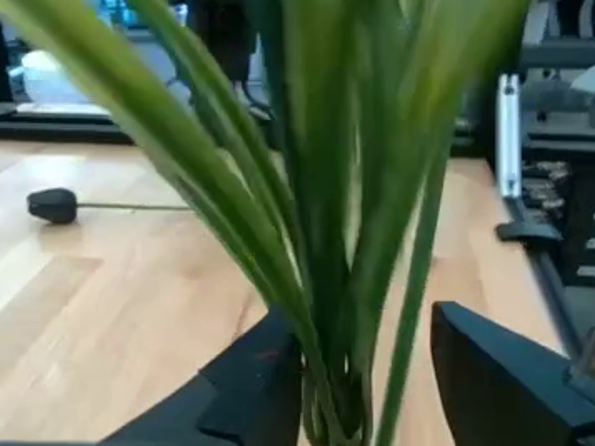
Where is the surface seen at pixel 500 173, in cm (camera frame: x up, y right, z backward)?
(5.8, 24.2, -63.6)

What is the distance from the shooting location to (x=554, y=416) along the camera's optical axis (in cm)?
6.0

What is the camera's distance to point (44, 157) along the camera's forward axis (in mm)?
733

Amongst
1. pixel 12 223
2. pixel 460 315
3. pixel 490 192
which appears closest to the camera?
pixel 460 315

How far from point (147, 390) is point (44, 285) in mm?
171

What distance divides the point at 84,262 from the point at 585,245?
62.6 centimetres

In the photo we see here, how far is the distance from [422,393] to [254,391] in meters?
0.316

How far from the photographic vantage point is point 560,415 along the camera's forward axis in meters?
0.060

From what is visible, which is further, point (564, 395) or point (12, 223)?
point (12, 223)

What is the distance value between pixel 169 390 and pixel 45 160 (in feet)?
1.588

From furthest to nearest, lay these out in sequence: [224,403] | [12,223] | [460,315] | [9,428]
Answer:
1. [12,223]
2. [9,428]
3. [460,315]
4. [224,403]

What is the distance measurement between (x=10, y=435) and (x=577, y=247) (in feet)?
2.250

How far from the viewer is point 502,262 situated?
505mm

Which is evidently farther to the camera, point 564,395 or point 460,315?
point 460,315

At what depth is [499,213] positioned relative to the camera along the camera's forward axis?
59.5cm

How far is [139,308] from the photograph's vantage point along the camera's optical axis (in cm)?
44.0

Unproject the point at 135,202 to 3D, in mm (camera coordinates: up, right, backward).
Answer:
(23, -181, -613)

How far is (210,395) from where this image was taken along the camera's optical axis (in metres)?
0.067

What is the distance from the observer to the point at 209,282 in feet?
1.555

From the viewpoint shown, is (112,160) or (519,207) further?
(112,160)

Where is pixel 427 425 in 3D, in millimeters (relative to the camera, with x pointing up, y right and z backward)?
(-127, 82, -332)

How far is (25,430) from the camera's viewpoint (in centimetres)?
33.1

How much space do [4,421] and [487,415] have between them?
34.8 cm
